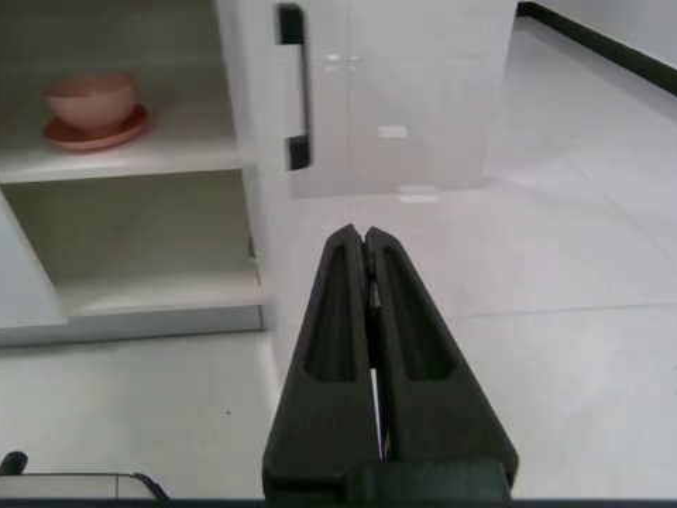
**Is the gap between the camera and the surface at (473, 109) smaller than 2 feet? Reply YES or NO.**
NO

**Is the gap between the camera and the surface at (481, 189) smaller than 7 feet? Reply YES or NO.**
YES

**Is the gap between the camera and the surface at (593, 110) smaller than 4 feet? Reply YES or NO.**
NO

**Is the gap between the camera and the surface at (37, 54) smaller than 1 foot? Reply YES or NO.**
NO

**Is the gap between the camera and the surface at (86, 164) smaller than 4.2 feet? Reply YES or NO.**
YES

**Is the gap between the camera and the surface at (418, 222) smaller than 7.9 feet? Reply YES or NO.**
YES

